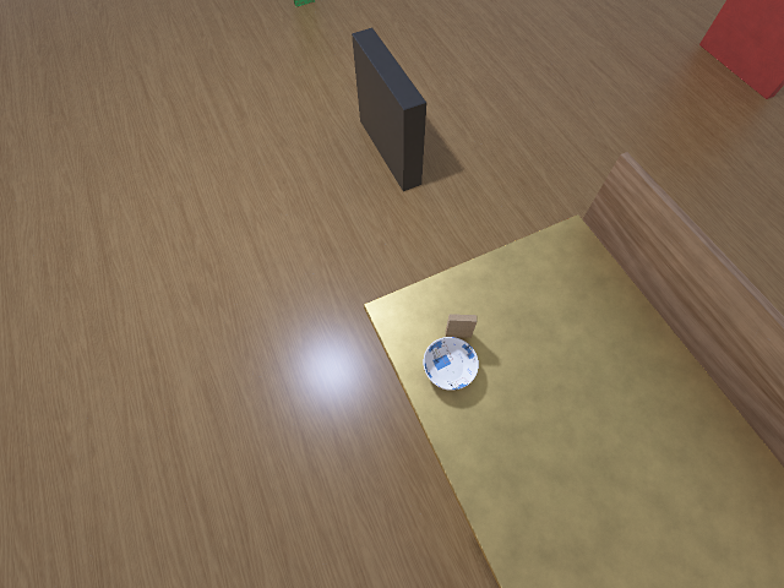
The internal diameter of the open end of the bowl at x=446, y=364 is 0.117 metres.
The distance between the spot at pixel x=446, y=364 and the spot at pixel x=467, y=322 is 0.114 metres.
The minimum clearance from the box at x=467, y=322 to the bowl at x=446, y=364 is 0.016 metres.
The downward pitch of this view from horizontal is 63°.
